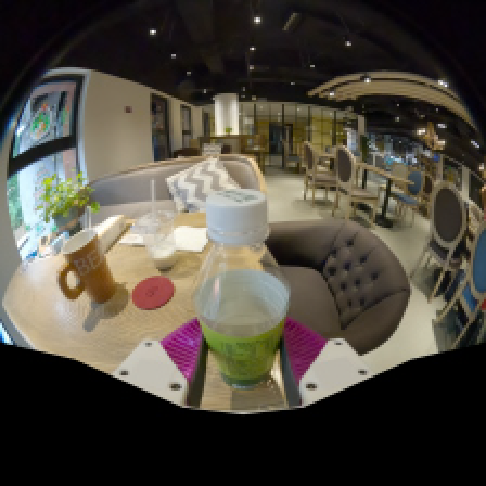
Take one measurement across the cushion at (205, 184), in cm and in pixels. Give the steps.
Actual span ≈ 44.8 cm
Edges: (173, 201), (228, 173)
Span in pixels = √((228 - 173)² + (201 - 173)²) = 62 px
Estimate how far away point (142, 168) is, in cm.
143.7
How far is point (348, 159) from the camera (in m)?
1.733
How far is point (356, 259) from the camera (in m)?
0.576
